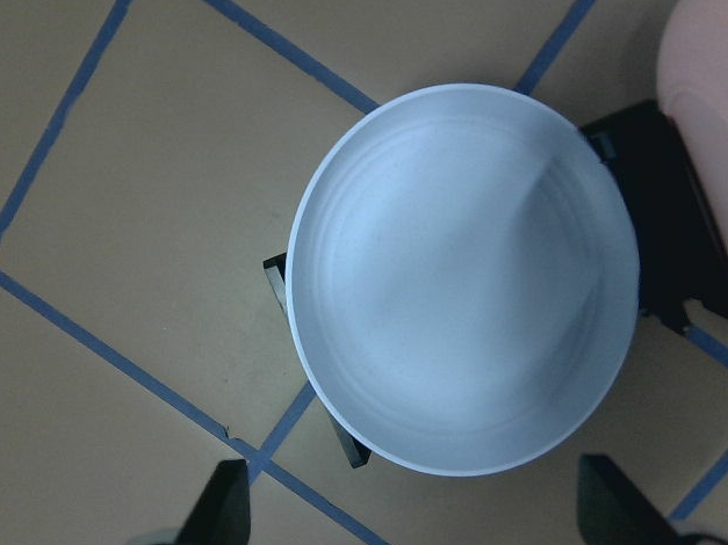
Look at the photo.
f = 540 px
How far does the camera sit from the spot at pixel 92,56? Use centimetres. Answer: around 34.2 cm
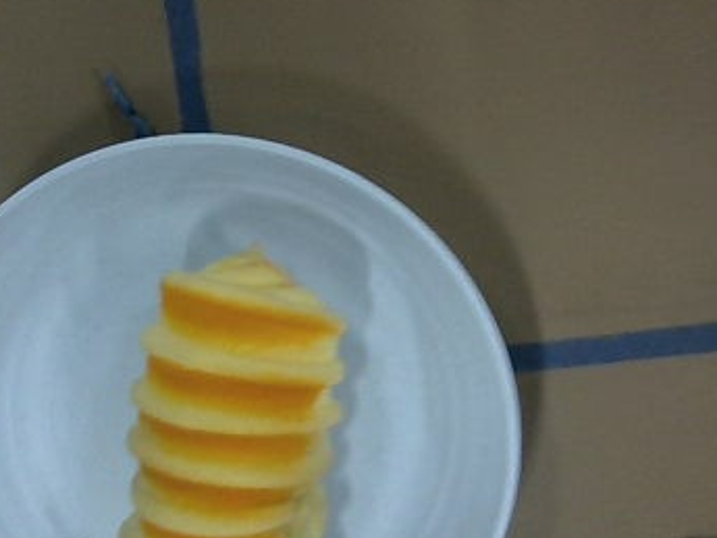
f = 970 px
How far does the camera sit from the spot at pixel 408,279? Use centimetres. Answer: around 31.4 cm
